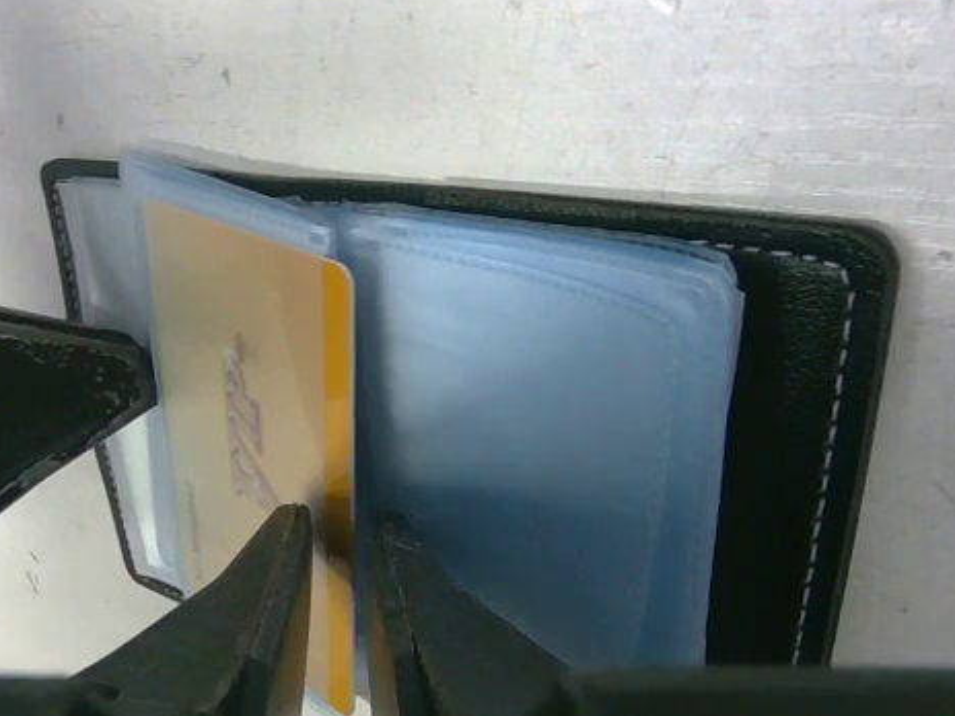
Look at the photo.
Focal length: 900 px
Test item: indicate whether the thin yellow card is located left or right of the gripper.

Left.

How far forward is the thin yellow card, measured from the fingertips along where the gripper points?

About 0.027 m, forward only.

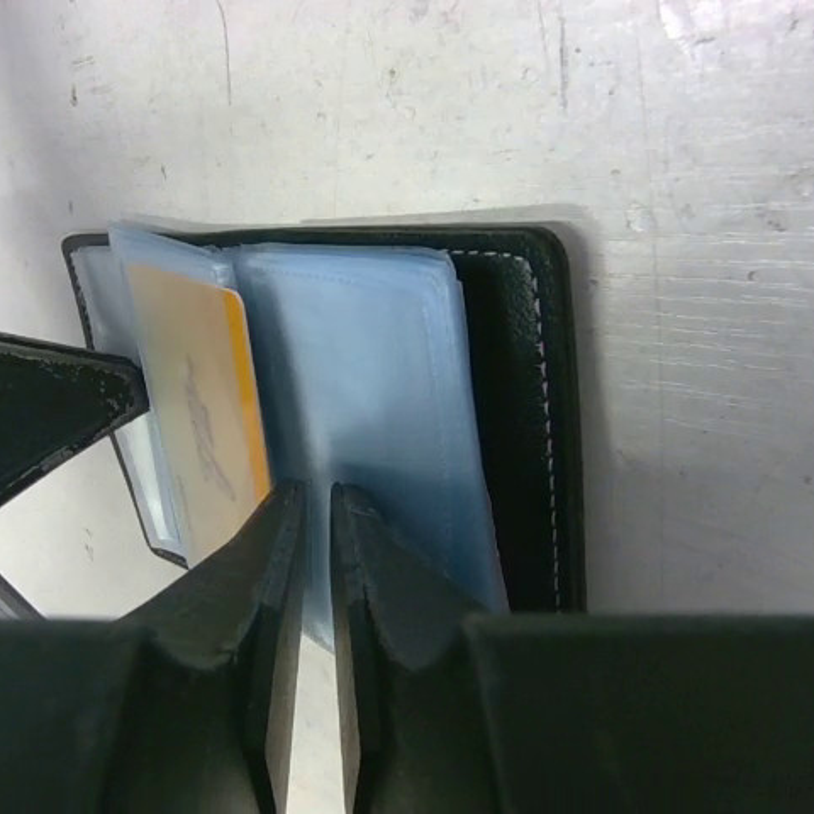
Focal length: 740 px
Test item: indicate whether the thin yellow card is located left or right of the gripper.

Left.

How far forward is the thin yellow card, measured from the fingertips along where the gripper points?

About 0.035 m, forward only.

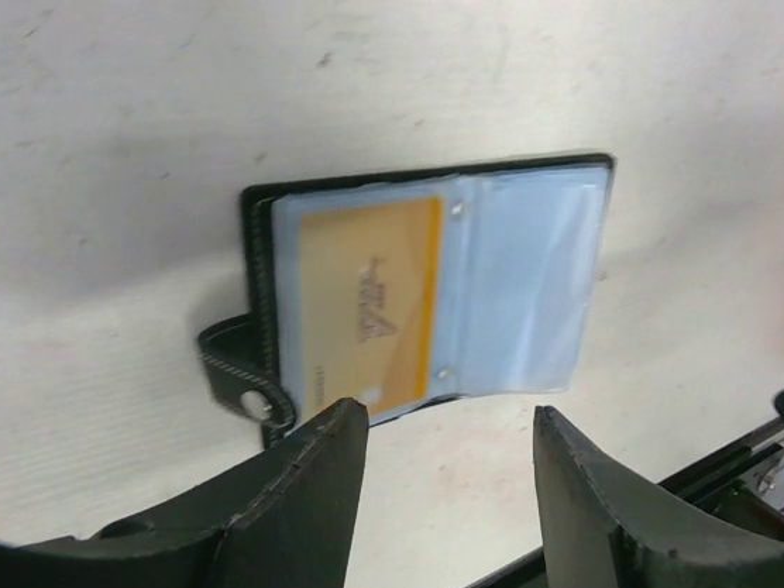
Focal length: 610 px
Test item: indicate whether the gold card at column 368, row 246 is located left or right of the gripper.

Left.

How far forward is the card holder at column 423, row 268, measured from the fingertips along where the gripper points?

About 0.081 m, forward only.

